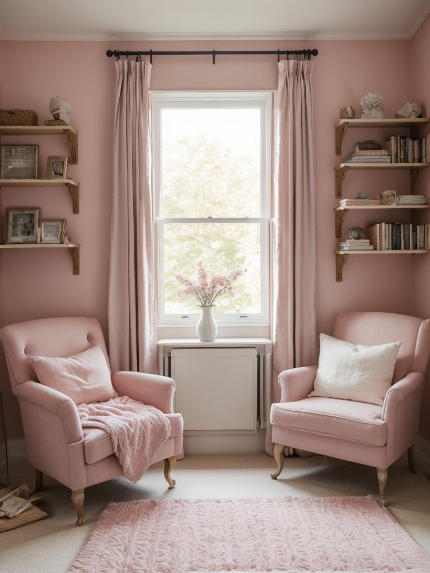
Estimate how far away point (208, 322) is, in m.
3.262
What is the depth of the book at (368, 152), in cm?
315.8
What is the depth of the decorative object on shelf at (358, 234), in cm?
327.9
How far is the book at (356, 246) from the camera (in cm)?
317.7
